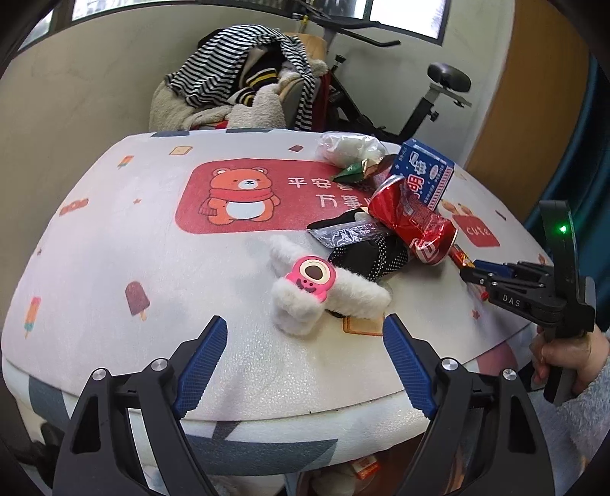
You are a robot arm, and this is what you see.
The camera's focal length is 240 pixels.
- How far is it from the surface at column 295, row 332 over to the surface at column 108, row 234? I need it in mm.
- 245 mm
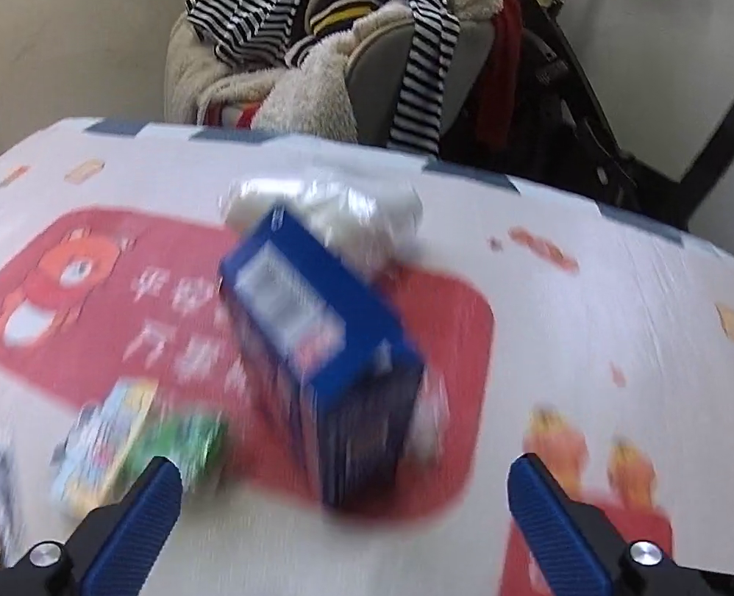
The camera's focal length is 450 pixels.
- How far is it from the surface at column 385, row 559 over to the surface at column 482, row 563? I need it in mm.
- 42 mm
